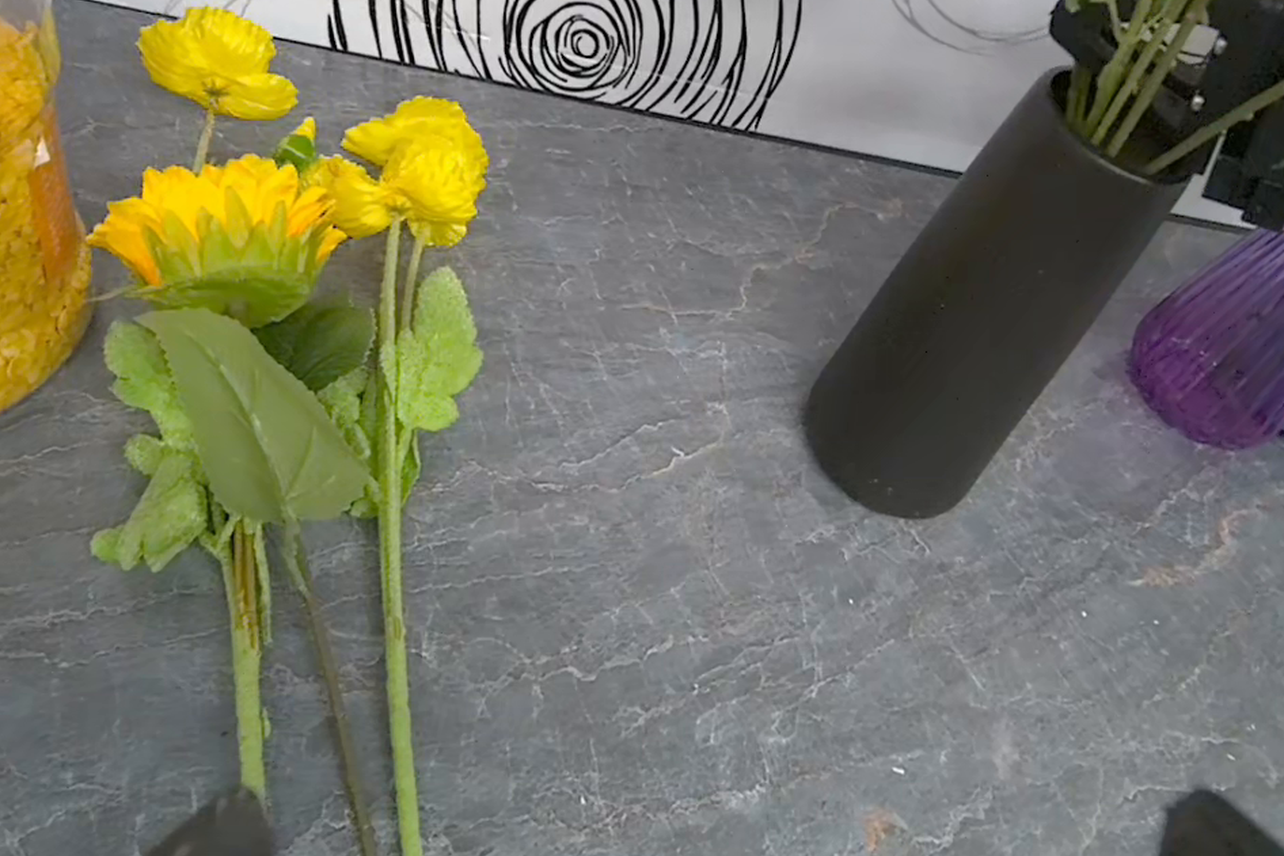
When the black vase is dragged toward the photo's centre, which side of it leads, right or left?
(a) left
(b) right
(a)
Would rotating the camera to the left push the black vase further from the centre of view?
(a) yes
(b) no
(a)
